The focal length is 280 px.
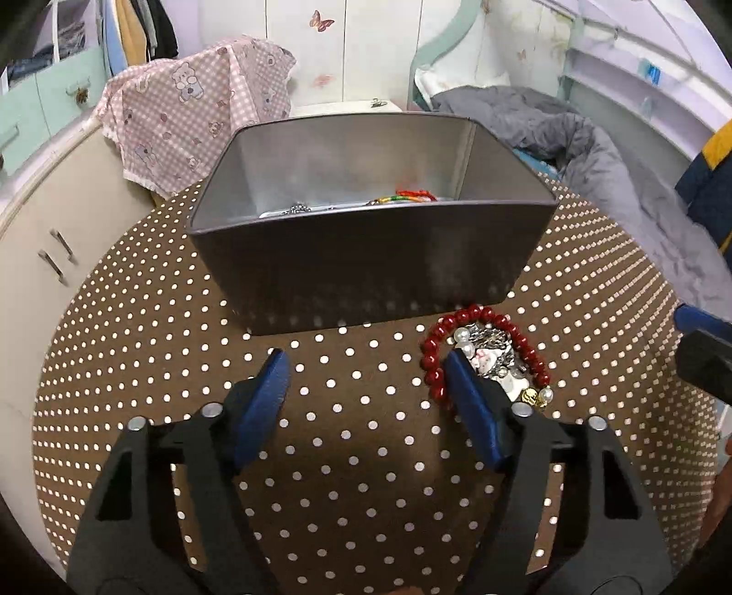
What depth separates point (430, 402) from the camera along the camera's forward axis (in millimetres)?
112

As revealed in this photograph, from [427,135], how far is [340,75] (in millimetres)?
1471

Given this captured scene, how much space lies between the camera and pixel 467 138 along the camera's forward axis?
154 millimetres

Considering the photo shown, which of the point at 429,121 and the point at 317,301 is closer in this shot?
the point at 317,301

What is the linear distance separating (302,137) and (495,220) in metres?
0.11

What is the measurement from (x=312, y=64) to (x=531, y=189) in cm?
152.9

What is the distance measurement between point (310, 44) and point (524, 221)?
5.073 feet

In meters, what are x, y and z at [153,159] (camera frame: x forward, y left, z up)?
(0.670, 0.707, 0.409)

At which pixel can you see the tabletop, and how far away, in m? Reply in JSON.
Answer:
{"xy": [137, 366], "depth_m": 0.111}

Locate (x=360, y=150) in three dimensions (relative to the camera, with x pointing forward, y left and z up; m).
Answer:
(0.153, 0.004, 0.078)

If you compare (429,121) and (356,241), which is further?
(429,121)

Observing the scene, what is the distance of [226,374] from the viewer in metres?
0.12

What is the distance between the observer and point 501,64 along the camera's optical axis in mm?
1194

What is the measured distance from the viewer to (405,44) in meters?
1.10

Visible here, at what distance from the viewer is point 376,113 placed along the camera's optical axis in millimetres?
137

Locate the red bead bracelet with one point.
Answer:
(521, 343)

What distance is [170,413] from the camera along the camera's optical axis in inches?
3.90

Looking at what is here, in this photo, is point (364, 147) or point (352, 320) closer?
point (352, 320)

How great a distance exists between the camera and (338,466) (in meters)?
0.09
